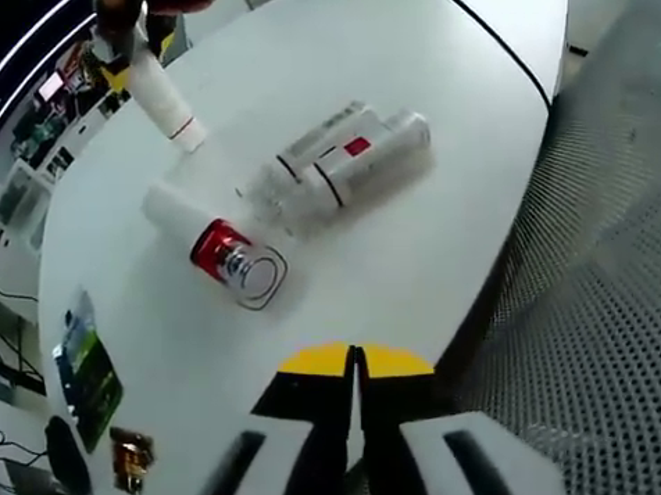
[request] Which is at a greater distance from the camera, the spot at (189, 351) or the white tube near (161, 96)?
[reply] Farther: the white tube near (161, 96)
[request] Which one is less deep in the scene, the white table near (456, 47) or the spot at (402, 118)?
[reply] Looks like the spot at (402, 118).
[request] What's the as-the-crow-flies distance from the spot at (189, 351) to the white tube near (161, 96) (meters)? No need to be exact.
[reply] My estimate is 0.26 m.
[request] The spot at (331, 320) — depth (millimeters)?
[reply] It's roughly 164 mm from the lens.
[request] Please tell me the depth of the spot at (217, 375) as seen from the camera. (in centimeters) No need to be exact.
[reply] 17 cm, roughly.
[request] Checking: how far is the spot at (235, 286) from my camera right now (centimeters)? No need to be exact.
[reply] 17 cm from the camera.
